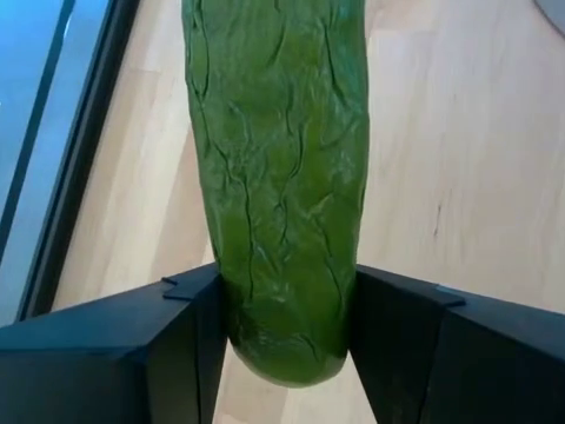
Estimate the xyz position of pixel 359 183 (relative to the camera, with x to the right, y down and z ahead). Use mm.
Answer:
(16, -6, 82)

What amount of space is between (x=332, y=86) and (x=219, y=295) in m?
0.051

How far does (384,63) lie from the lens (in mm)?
296

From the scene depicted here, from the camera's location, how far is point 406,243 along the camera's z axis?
0.268 metres

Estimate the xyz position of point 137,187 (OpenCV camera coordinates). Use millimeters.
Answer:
(-137, -23, 349)

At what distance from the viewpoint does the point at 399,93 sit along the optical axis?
0.945 feet

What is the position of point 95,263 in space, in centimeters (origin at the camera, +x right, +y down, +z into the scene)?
(-17.7, 4.9, 34.9)

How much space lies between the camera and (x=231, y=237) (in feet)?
0.282

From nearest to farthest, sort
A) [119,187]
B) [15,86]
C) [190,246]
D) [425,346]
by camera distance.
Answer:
[425,346] → [190,246] → [119,187] → [15,86]

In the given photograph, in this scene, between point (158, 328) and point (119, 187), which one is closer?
point (158, 328)

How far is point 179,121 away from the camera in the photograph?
347mm

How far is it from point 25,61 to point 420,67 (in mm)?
1970

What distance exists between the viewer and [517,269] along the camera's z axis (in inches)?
9.68

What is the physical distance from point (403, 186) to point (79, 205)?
0.302m

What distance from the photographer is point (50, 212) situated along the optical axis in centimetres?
36.2

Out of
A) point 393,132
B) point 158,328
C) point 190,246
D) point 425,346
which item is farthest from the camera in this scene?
point 190,246

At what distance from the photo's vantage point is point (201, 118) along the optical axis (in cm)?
8.3

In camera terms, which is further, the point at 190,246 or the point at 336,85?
the point at 190,246

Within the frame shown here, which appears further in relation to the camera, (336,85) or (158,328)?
(336,85)

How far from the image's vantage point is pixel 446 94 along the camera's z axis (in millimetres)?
277

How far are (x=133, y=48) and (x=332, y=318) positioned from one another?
15.17 inches

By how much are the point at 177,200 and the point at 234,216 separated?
0.262m
